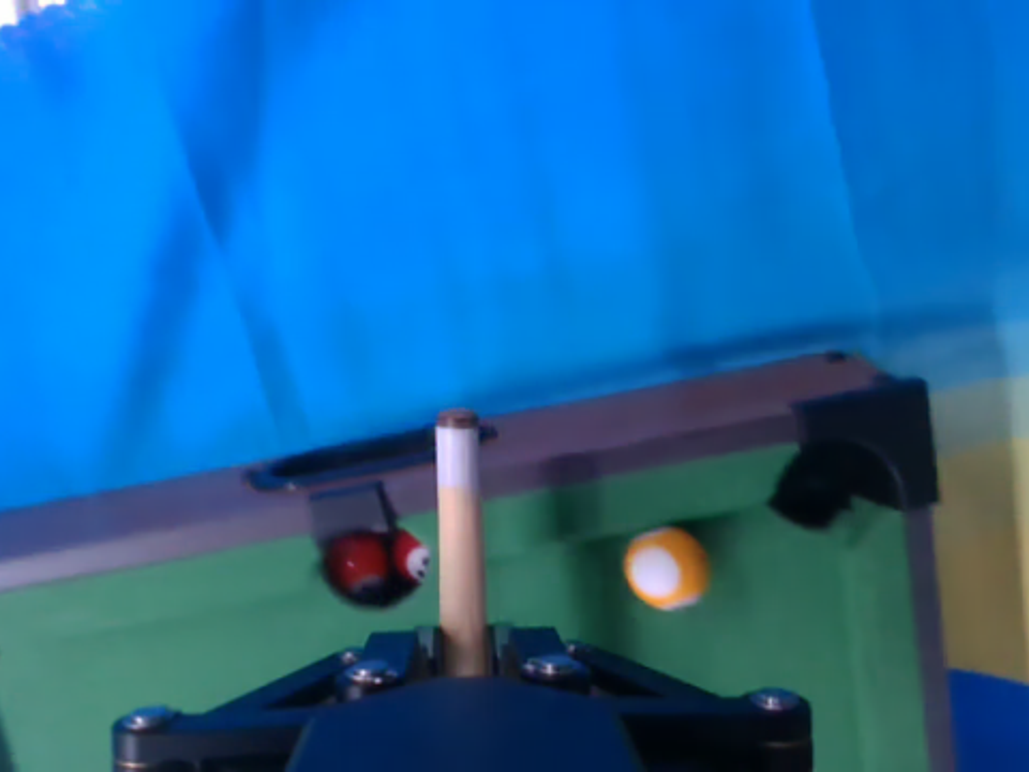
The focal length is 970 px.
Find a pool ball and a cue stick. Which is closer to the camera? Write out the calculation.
Pool ball: pixel (667, 567), depth ~ 30.1 cm
Cue stick: pixel (457, 425), depth ~ 18.0 cm
Depths: 18.0 < 30.1
Closer: cue stick
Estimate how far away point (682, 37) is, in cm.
34.0
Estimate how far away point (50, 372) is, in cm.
36.3
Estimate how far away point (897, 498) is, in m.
0.299
